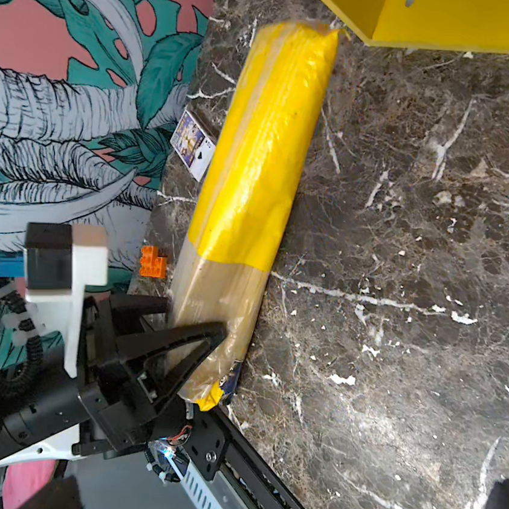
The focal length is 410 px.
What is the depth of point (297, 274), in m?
0.477
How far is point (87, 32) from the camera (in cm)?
61.0
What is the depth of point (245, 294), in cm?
31.5
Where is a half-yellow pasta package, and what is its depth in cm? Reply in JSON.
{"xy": [258, 159], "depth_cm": 26.5}
